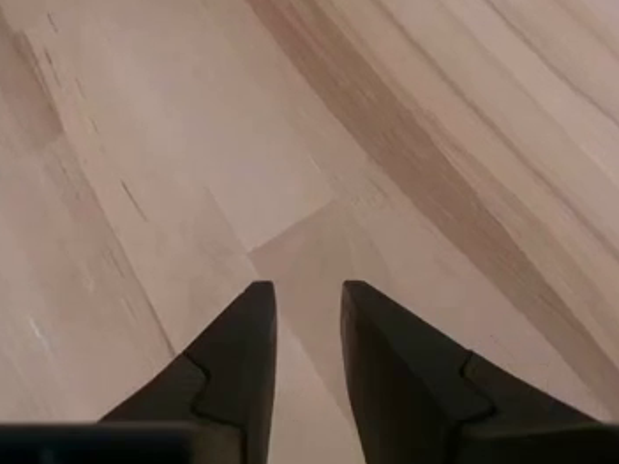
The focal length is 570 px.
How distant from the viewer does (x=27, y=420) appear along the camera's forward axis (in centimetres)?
23.4

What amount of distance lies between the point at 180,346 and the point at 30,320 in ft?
0.234

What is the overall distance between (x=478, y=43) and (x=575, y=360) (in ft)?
0.454

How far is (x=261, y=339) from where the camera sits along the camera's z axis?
82mm

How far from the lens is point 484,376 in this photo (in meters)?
0.071

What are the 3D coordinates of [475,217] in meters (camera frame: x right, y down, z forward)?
(0.066, -0.006, 0.237)

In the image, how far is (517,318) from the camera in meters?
0.226

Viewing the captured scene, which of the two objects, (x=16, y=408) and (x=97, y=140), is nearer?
(x=16, y=408)

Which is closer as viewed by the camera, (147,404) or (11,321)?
(147,404)

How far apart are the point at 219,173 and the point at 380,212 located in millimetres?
73

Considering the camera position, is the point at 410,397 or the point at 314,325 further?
the point at 314,325

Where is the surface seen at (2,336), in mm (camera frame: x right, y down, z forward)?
(-136, 46, 245)

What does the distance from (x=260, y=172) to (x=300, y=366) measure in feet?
0.278

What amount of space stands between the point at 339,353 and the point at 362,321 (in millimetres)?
139

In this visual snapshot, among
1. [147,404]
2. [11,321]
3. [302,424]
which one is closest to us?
[147,404]

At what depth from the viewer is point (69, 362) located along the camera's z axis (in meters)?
0.239

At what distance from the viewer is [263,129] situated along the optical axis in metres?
0.258

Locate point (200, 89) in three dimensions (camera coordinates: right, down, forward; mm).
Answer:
(-52, -68, 267)

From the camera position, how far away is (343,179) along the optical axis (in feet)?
0.812

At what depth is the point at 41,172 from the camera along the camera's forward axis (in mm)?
265

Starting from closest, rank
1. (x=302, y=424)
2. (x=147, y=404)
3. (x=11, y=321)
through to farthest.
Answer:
1. (x=147, y=404)
2. (x=302, y=424)
3. (x=11, y=321)

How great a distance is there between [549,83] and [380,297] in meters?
0.190

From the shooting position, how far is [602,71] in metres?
0.248
